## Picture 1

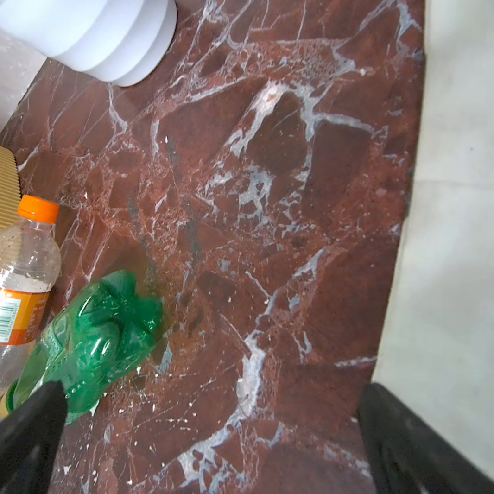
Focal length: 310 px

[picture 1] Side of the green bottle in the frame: left.
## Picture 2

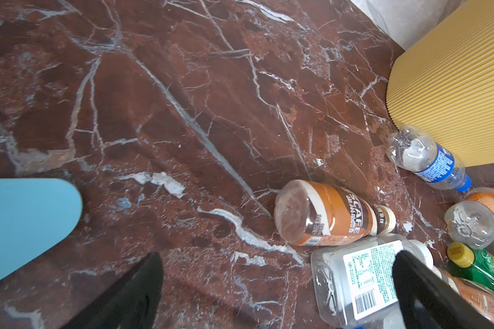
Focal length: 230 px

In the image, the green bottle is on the right.
